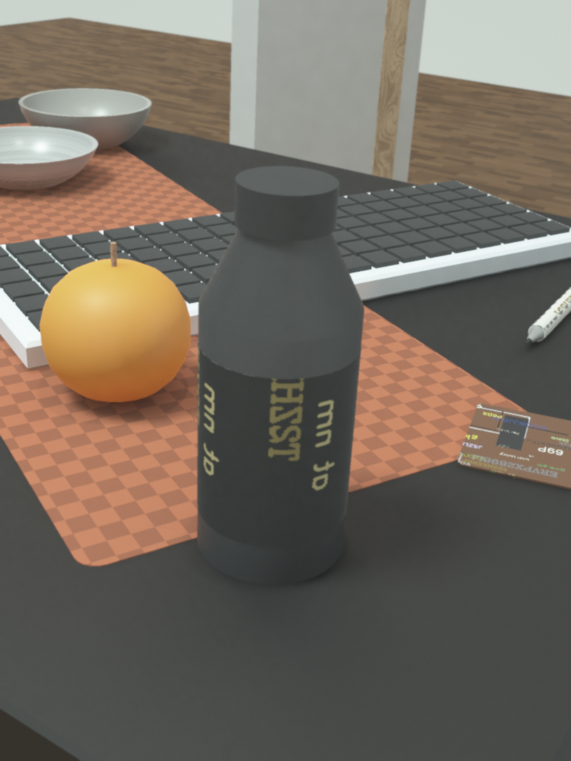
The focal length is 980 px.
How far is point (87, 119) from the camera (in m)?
0.739
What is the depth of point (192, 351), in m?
0.468
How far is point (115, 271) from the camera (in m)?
0.398
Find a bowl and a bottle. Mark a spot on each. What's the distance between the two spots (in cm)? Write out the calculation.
Bowl: at (88, 105), depth ≈ 82.8 cm
Bottle: at (277, 383), depth ≈ 28.3 cm
Offset in the image plane ≈ 28.6 cm
Depth offset = 82.8 − 28.3 = 54.5 cm
Total distance = √(offset in the image plane² + depth offset²) = √(28.6² + 54.5²) = 61.5 cm
